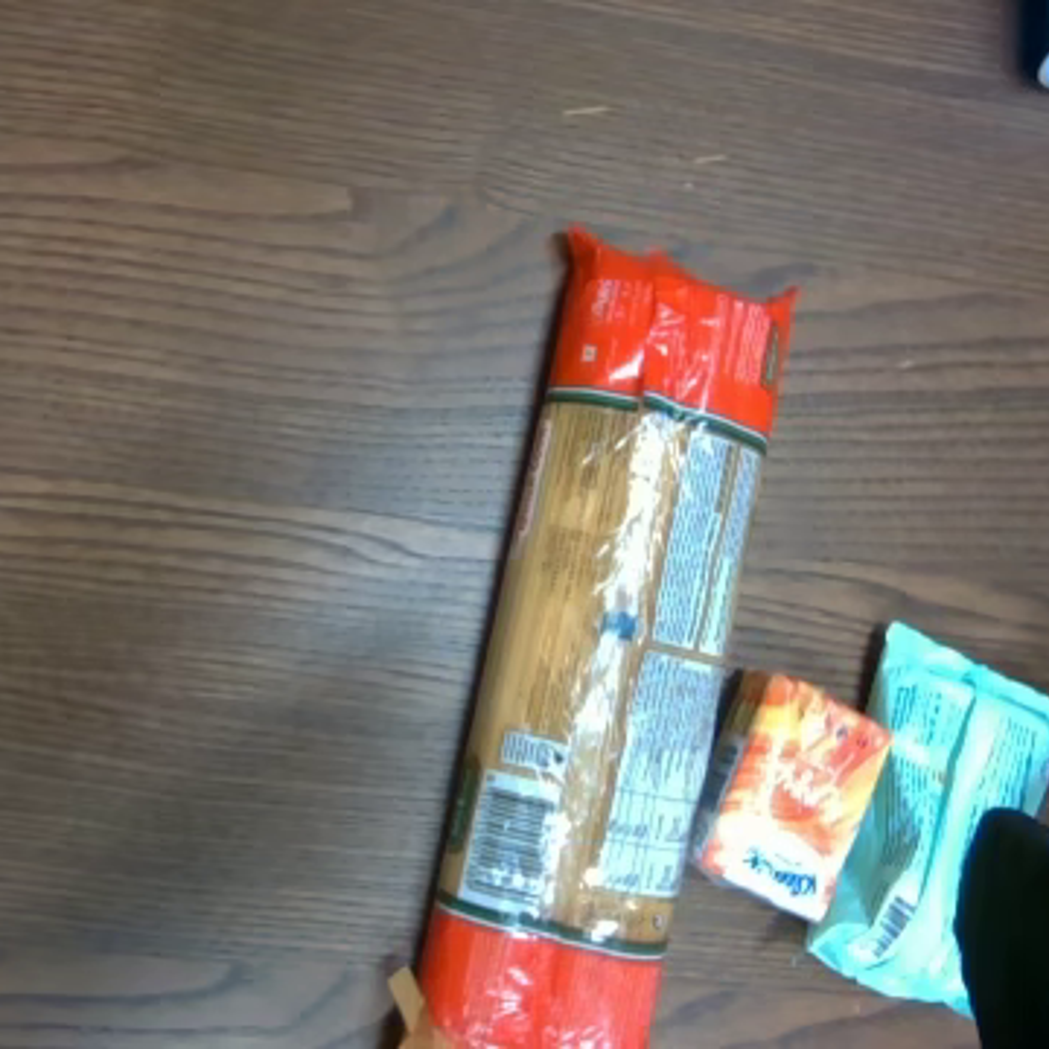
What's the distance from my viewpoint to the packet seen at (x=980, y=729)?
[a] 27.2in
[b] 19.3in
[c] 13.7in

[c] 13.7in

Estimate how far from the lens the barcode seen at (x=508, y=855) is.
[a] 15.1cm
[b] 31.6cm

[b] 31.6cm

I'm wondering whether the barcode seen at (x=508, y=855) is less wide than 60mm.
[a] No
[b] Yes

[b] Yes

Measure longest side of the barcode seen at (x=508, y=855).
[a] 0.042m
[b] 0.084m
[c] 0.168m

[a] 0.042m

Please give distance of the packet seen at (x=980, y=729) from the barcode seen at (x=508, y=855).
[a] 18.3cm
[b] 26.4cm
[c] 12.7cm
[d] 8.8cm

[a] 18.3cm

